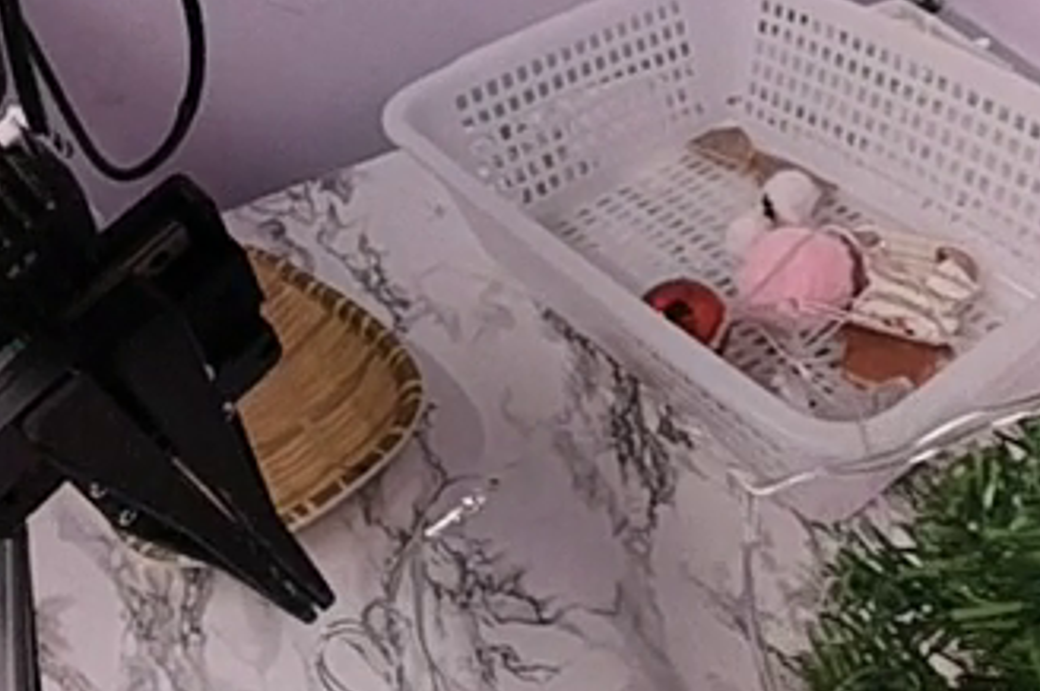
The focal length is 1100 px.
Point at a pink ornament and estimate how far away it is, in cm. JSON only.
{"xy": [797, 277], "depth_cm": 52.8}
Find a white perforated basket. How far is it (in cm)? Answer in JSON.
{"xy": [556, 128], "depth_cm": 64.3}
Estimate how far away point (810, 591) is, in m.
0.449
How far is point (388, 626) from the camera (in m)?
0.455
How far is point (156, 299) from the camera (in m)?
0.246
